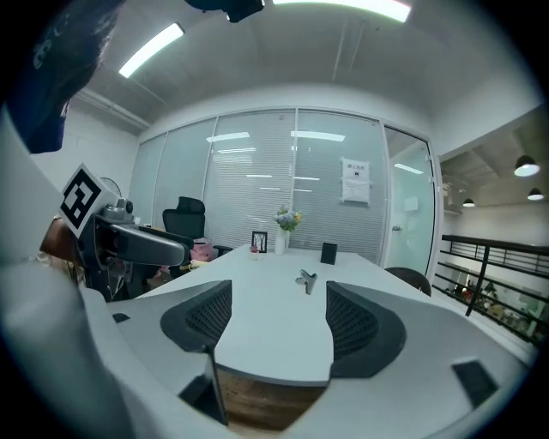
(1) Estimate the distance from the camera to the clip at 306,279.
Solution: From where the picture was taken, the clip at 306,279 is about 49.9 centimetres away.
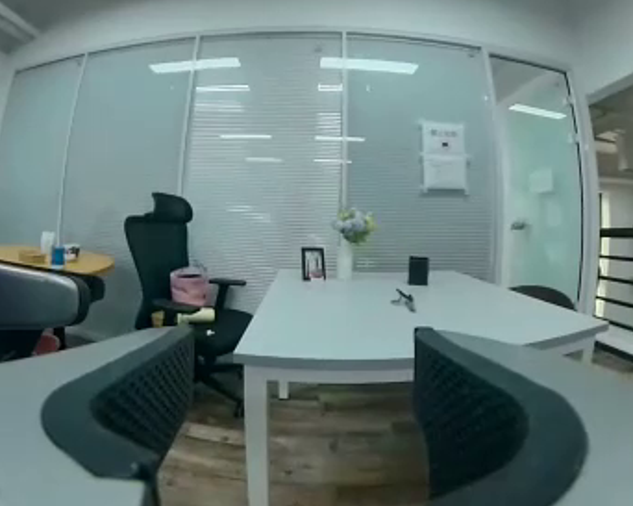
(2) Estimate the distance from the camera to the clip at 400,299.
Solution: From where the picture was taken, the clip at 400,299 is about 99.2 centimetres away.
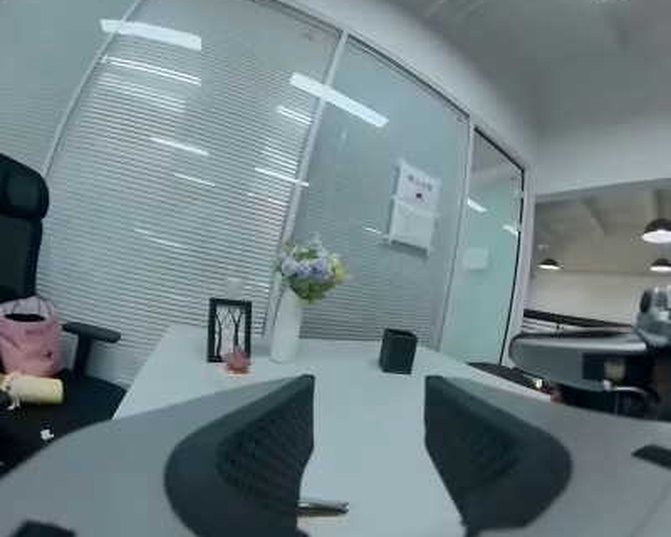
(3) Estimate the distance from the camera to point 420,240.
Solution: From where the picture was taken, point 420,240 is about 141.6 centimetres away.
